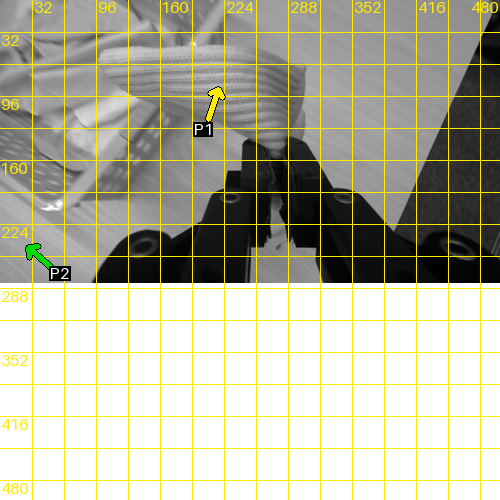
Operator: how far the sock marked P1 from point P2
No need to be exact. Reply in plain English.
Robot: My estimate is 27 cm.
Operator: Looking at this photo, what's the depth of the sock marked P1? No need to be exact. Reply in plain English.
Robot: That's 9 cm.
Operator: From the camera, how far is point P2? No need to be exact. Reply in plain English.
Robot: Estimated at 23 cm.
